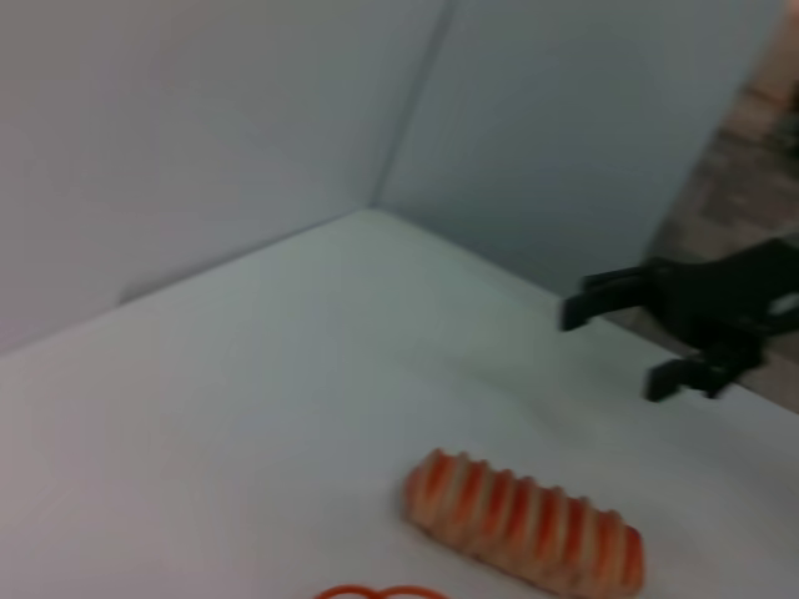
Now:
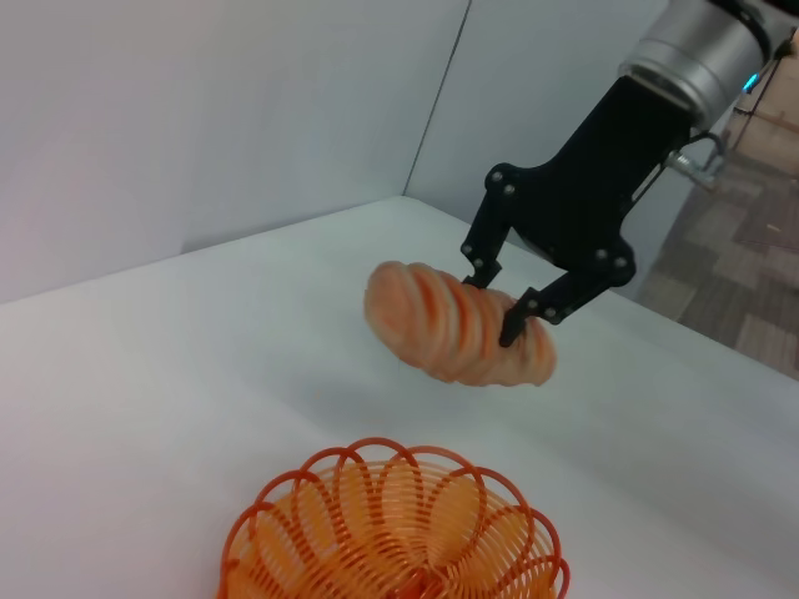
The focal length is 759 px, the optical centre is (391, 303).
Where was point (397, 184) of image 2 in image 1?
[365, 191]
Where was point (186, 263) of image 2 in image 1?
[125, 314]
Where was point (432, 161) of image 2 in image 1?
[404, 170]
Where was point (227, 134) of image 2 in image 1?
[170, 167]
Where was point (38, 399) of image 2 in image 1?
out of view
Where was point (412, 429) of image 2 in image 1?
[387, 524]
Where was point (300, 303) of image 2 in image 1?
[257, 359]
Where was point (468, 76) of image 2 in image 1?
[444, 79]
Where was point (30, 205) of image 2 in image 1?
out of view
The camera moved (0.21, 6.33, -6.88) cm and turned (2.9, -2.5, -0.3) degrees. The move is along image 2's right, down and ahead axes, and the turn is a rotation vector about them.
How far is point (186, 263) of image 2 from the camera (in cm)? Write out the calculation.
Same point in image 1: (125, 314)
Lens distortion: small
With the camera's turn undone = (125, 314) rotated by (-2.9, 2.5, 0.3) degrees = (161, 351)
Shift in y = 351 − 263 = 88 px
Pixels from centre = 351 − 303 = 48 px
Depth = (focal length × move down − pixels from centre × move ahead) / shift = (759 × 6.33 − 48 × (-6.88)) / 88 = (4804.47 − (-330.24)) / 88 = 5134.71 / 88 = 58.3 cm
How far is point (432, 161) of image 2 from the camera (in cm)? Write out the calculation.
Same point in image 1: (404, 170)
Lens distortion: small
With the camera's turn undone = (404, 170) rotated by (-2.9, 2.5, 0.3) degrees = (438, 209)
Shift in y = 209 − 161 = 48 px
Pixels from centre = 209 − 303 = -94 px
Depth = (focal length × move down − pixels from centre × move ahead) / shift = (759 × 6.33 − (-94) × (-6.88)) / 48 = (4804.47 − 646.72) / 48 = 4157.75 / 48 = 86.6 cm
